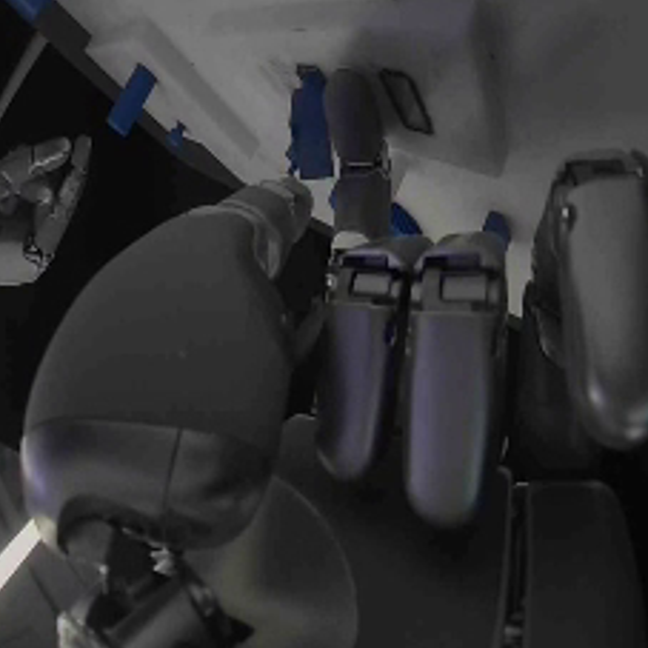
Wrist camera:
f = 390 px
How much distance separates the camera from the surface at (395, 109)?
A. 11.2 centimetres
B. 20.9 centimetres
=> A
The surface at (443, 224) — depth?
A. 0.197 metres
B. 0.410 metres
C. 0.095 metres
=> A
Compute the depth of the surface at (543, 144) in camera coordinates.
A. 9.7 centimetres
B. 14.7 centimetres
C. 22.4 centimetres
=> A
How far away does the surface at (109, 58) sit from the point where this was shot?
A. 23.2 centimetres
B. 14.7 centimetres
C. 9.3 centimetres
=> A
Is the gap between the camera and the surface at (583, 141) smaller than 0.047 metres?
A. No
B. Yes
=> A
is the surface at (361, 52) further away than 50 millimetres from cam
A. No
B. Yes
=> B
